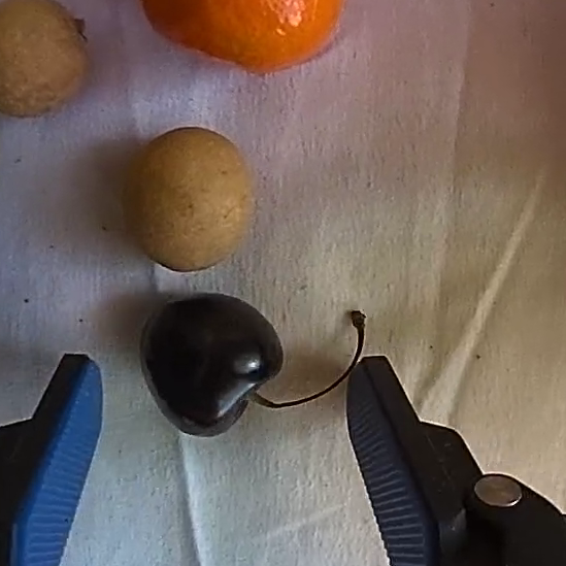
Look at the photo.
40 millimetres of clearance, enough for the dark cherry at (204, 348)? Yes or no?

Yes

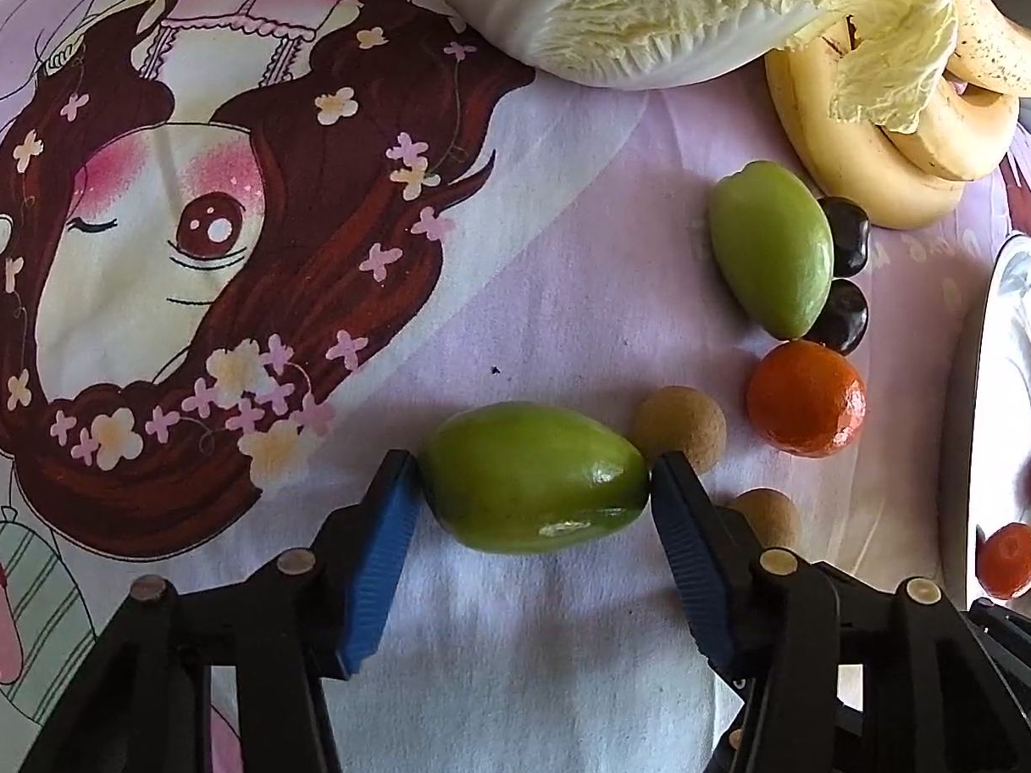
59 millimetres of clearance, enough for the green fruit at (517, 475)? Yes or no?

Yes

